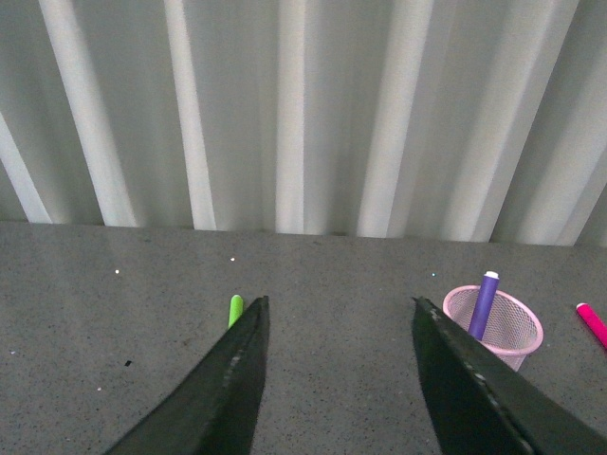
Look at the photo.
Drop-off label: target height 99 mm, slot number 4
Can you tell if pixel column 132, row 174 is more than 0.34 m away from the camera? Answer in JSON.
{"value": true}

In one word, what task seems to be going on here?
Tidying

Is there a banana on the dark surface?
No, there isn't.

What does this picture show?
A gripper's two dark fingers reach over a dark speckled surface holding a green marker, a pink marker and a pink mesh cup with a purple marker in it, with a pale grey curtain behind.

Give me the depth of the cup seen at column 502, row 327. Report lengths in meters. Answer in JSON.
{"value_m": 0.402}

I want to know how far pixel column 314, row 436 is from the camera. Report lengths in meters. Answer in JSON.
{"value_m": 0.356}

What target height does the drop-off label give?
The label gives a target height of 99 mm.

